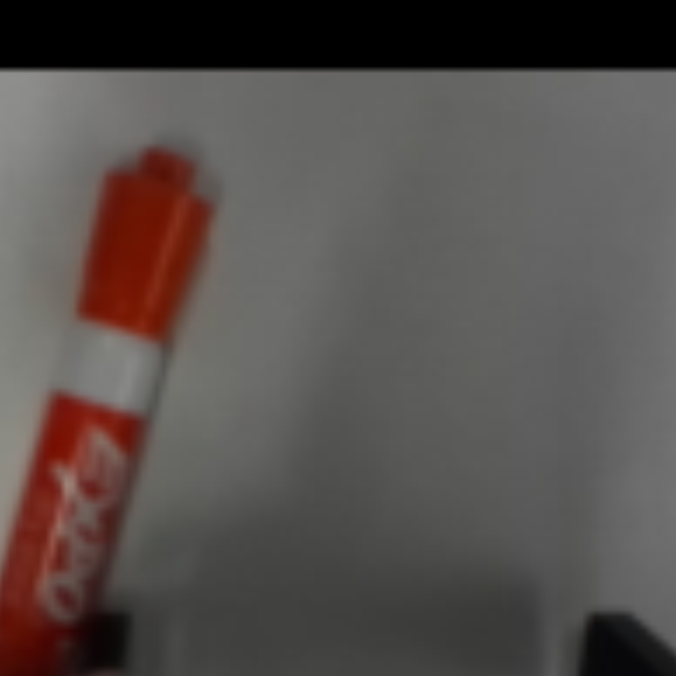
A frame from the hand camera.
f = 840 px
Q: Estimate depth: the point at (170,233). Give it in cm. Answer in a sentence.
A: Seen from the camera, the point at (170,233) lies at a depth of 13.5 centimeters.
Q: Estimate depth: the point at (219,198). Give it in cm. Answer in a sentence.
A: Seen from the camera, the point at (219,198) lies at a depth of 14.3 centimeters.
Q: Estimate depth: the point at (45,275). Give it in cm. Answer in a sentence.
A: Seen from the camera, the point at (45,275) lies at a depth of 13.6 centimeters.
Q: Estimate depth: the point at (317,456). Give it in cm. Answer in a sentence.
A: Seen from the camera, the point at (317,456) lies at a depth of 14.3 centimeters.
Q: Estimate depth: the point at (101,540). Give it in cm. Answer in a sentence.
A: Seen from the camera, the point at (101,540) lies at a depth of 12.7 centimeters.
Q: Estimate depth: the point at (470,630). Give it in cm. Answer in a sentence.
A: Seen from the camera, the point at (470,630) lies at a depth of 14.7 centimeters.
